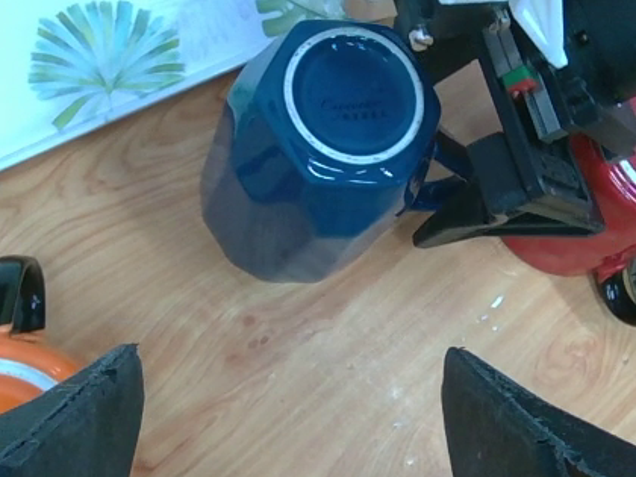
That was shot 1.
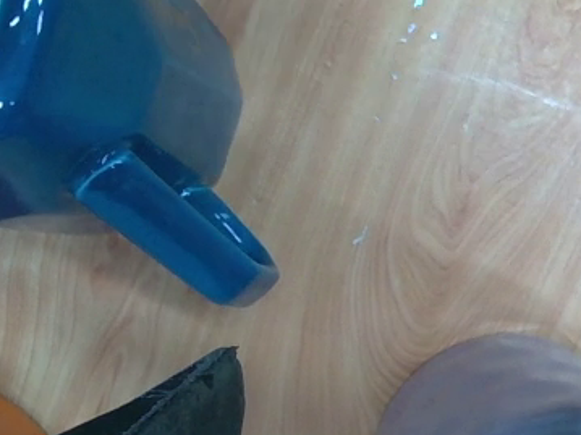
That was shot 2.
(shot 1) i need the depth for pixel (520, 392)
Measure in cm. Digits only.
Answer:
11
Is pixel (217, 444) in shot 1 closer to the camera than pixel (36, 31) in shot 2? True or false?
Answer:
false
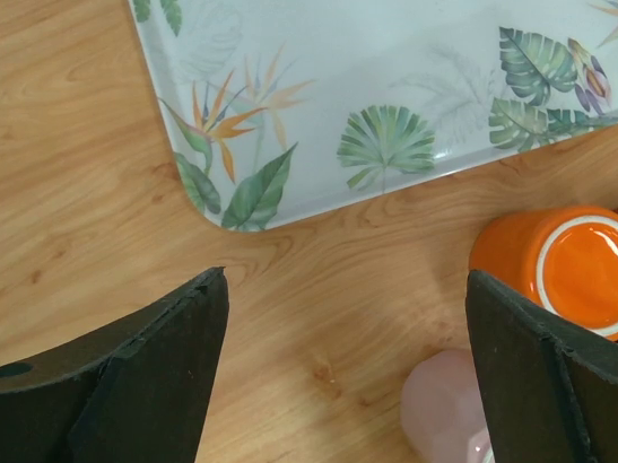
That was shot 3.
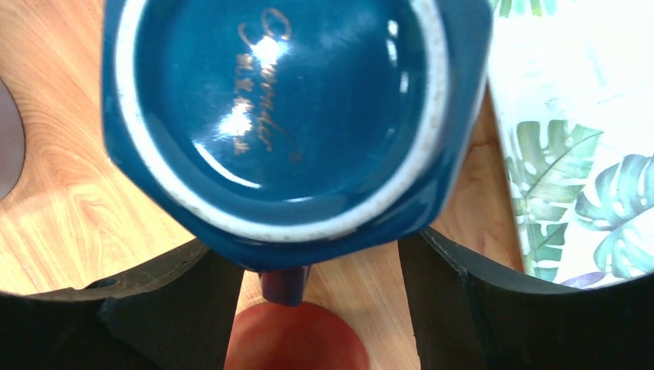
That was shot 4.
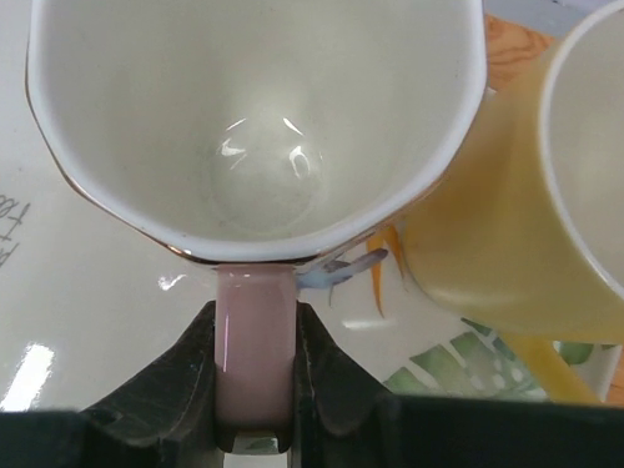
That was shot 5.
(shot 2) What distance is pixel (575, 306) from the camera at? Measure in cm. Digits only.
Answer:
22
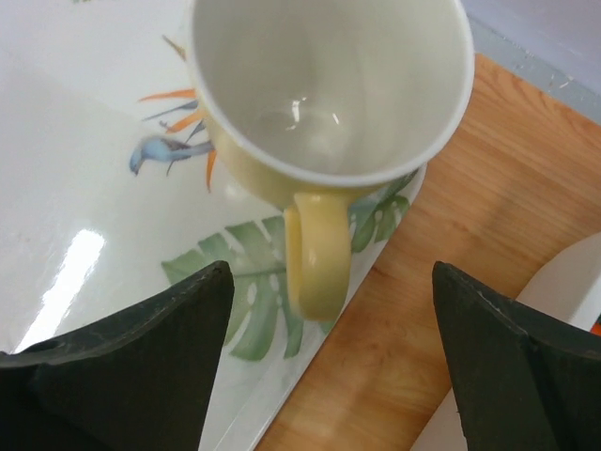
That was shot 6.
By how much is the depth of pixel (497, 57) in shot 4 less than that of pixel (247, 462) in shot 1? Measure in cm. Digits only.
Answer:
14
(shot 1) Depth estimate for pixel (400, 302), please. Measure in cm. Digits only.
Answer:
32
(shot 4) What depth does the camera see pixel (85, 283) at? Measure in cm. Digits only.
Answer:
19
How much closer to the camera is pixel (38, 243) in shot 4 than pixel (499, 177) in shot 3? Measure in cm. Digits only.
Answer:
17
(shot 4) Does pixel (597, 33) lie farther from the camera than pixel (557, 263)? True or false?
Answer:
false
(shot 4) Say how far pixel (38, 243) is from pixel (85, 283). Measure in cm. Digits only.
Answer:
3
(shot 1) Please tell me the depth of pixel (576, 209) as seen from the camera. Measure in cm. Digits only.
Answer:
22
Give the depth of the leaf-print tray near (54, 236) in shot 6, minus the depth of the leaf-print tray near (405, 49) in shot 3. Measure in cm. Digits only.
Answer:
-16
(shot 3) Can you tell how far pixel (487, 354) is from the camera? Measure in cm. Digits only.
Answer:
12
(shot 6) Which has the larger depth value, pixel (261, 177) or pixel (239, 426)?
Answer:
pixel (239, 426)
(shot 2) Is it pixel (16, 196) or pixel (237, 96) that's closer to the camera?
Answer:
pixel (16, 196)
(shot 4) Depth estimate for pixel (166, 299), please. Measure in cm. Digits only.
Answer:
7
